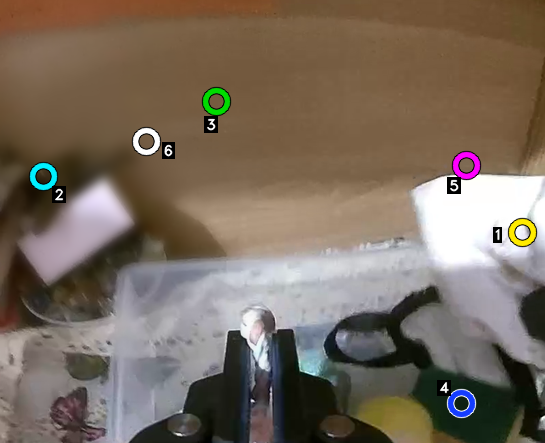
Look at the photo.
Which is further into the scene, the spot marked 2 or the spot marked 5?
It would be the spot marked 5.
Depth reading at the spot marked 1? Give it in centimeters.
Depth: 12.5 cm.
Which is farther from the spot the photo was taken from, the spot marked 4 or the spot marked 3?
The spot marked 3 lies farther out.
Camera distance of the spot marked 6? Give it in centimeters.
That's 29.9 cm.
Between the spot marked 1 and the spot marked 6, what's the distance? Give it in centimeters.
Roughly 25.7 cm.
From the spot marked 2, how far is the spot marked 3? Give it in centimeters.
approx 13.6 cm
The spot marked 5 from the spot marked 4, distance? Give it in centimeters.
Roughly 29.5 cm.
